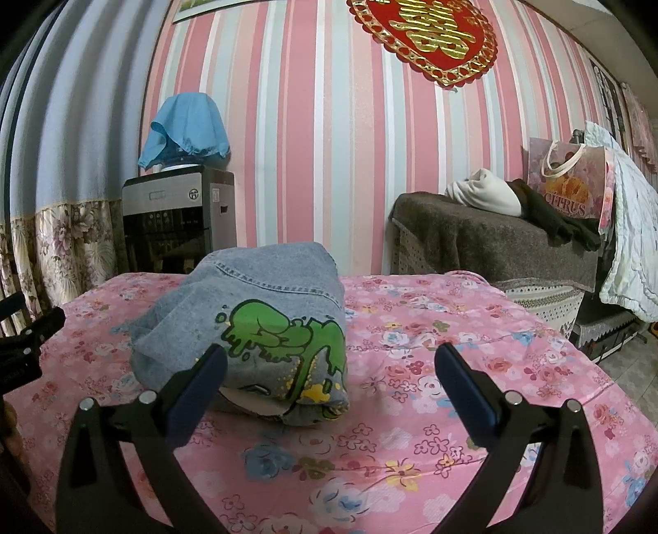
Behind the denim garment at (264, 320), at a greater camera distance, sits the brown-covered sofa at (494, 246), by 0.323 m.
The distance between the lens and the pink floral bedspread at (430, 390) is 0.218 m.
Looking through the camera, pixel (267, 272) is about 0.294 m away.
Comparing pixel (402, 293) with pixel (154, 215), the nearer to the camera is pixel (402, 293).
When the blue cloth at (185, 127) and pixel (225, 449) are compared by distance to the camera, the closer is pixel (225, 449).
